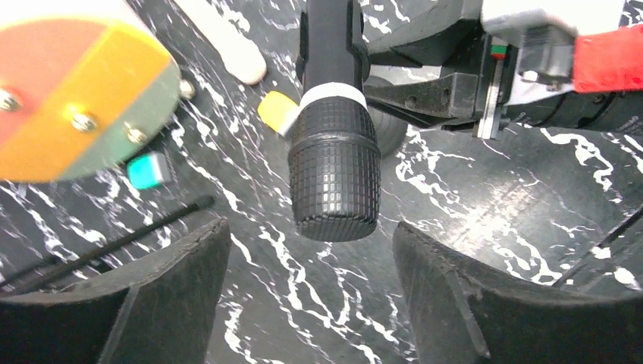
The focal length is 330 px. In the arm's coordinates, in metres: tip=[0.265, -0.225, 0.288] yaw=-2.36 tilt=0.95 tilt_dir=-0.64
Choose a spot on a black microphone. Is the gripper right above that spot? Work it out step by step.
Black microphone: at (333, 170)
Where the gripper would land: (310, 224)
Error right in the picture ≈ 0.013 m
Error up in the picture ≈ 0.023 m
Picture right, in the arm's axes = (cos(yaw), sin(yaw)) = (cos(-2.36), sin(-2.36)) = (-0.710, -0.704)
Picture up, in the arm's axes = (-sin(yaw), cos(yaw)) = (0.704, -0.710)
Move = error right × picture right + error up × picture up = 0.013 × (-0.710, -0.704) + 0.023 × (0.704, -0.710) = (0.007, -0.025) m
New position = tip + move = (0.265, -0.225) + (0.007, -0.025) = (0.272, -0.250) m
Distance to move = √(0.007² + (-0.025)²) = 0.026 m
Lined up (within 0.02 m)? 0.026 ≥ 0.02, so no
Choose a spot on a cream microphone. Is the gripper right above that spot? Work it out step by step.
Cream microphone: at (228, 45)
Where the gripper would land: (310, 224)
Error right in the picture ≈ -0.161 m
Error up in the picture ≈ 0.211 m
Picture right, in the arm's axes = (cos(yaw), sin(yaw)) = (cos(-2.36), sin(-2.36)) = (-0.710, -0.704)
Picture up, in the arm's axes = (-sin(yaw), cos(yaw)) = (0.704, -0.710)
Move = error right × picture right + error up × picture up = -0.161 × (-0.710, -0.704) + 0.211 × (0.704, -0.710) = (0.263, -0.036) m
New position = tip + move = (0.265, -0.225) + (0.263, -0.036) = (0.528, -0.261) m
Distance to move = √(0.263² + (-0.036)²) = 0.265 m
Lined up (within 0.02 m)? 0.265 ≥ 0.02, so no
